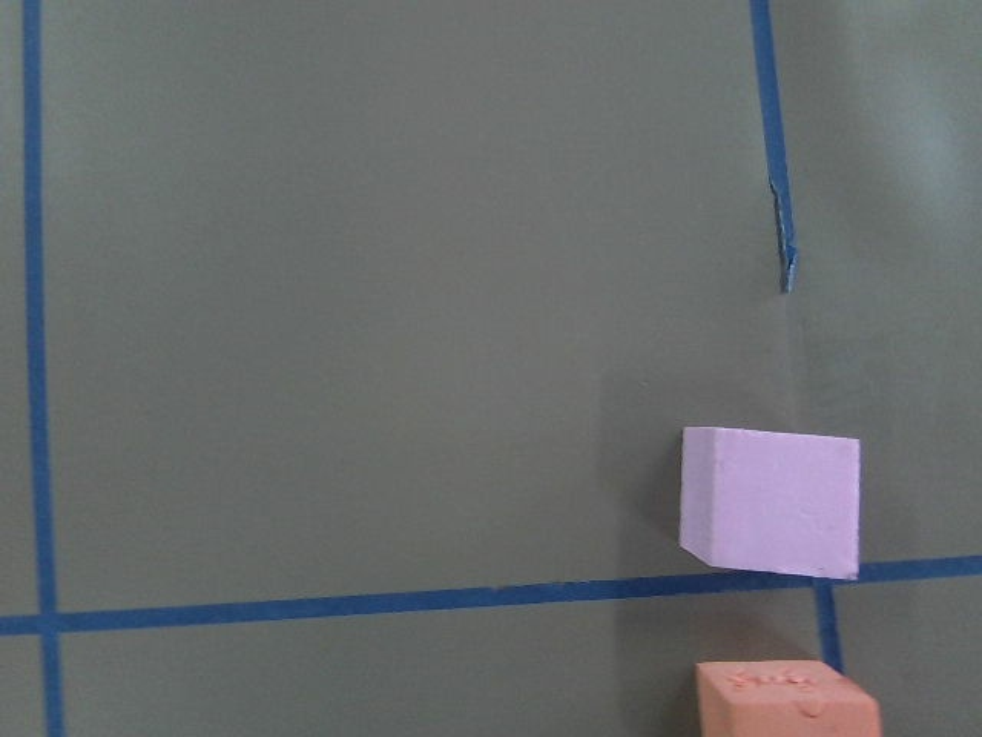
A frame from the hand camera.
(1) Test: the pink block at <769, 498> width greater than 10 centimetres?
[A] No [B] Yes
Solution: A
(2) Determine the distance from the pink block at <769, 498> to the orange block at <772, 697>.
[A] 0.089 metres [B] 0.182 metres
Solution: A
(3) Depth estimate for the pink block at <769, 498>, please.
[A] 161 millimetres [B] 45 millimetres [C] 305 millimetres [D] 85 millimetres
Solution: C
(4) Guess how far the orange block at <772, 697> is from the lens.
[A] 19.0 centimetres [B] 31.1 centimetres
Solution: B
